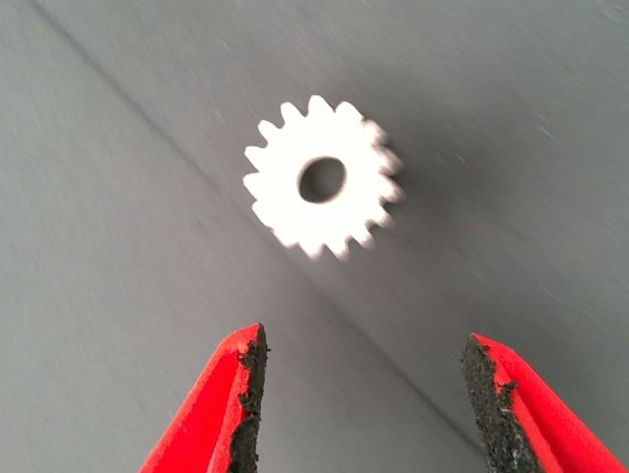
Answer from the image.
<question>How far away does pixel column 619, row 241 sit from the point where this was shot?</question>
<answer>5.1 inches</answer>
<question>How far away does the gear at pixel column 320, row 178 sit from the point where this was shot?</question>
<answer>5.2 inches</answer>
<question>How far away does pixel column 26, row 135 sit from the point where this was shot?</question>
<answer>5.8 inches</answer>
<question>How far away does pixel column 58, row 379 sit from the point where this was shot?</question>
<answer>6.4 inches</answer>
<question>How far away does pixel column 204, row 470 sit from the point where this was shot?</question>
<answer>2.6 inches</answer>
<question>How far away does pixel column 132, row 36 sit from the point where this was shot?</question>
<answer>5.4 inches</answer>
